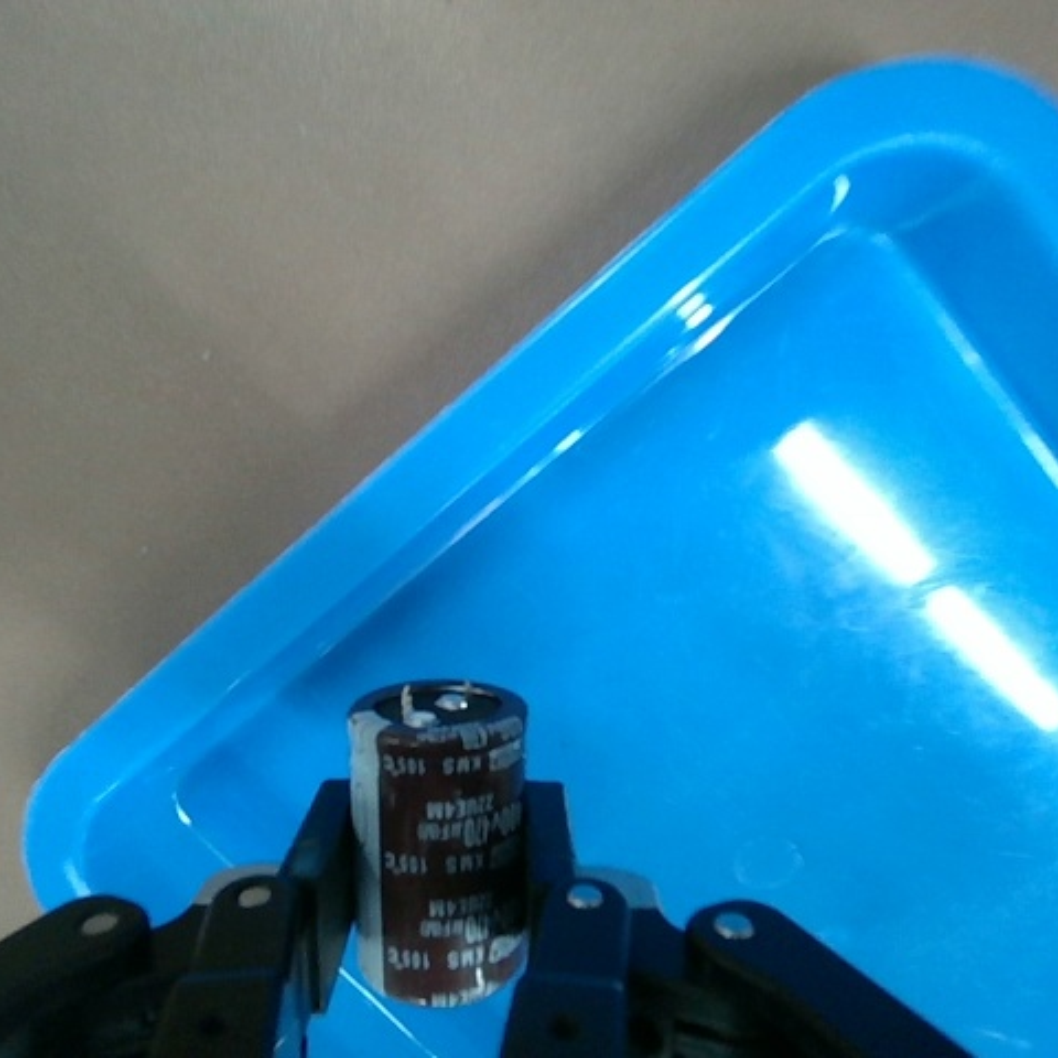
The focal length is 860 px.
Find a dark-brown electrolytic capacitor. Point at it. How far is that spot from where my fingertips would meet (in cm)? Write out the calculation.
Where the fingertips would meet: at (440, 861), depth ≈ 16.4 cm
Dark-brown electrolytic capacitor: at (437, 829), depth ≈ 13.6 cm
Forward = object depth - fingertip depth = 13.6 - 16.4 = -2.8 cm
Right of the fingertips ≈ 0.1 cm
Down from the fingertips ≈ -1.6 cm
Total distance = √(forward² + right² + down²) = √((-2.8)² + 0.1² + (-1.6)²) = 3.2 cm
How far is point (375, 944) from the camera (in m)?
0.143
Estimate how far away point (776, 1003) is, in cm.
9.5
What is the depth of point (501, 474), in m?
0.169
